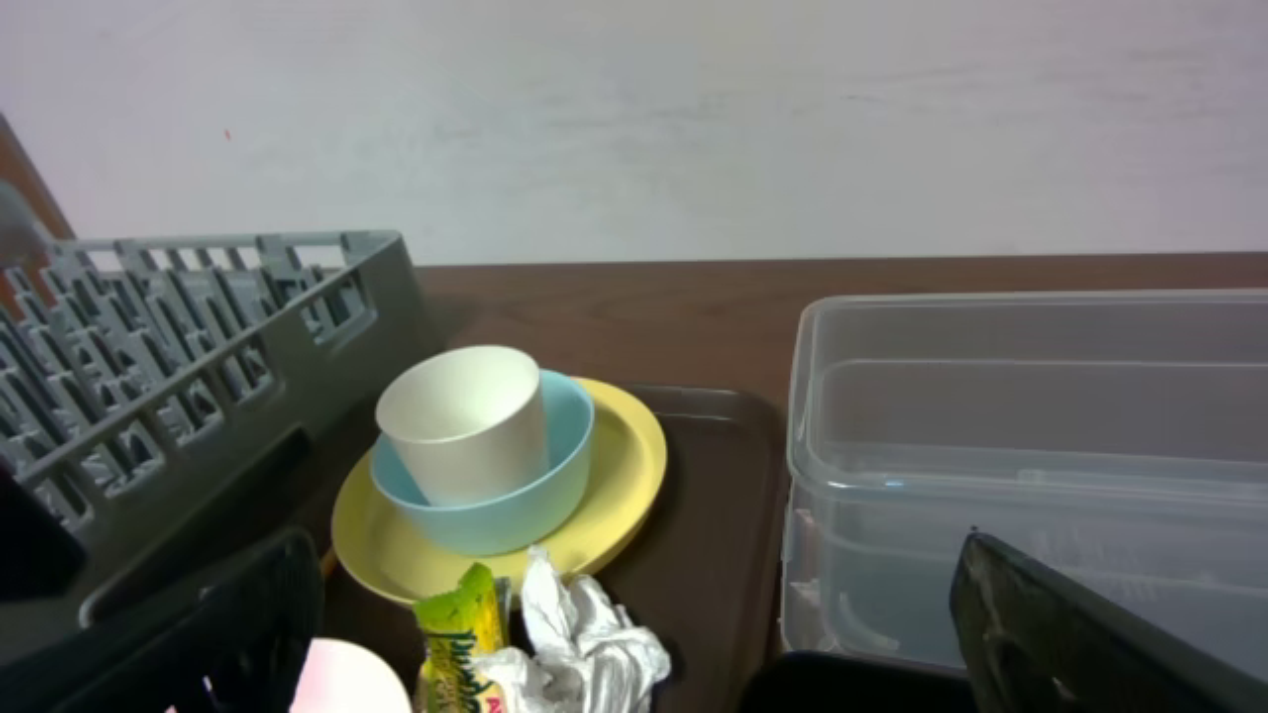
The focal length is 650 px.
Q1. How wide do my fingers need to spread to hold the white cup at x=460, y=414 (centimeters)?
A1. Around 6.6 centimeters, I'd say.

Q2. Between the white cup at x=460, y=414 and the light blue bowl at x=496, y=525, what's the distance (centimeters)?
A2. My estimate is 5.8 centimeters.

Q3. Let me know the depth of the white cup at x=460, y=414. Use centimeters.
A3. 32.1 centimeters or so.

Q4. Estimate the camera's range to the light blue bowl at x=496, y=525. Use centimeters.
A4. Roughly 30.4 centimeters from the viewpoint.

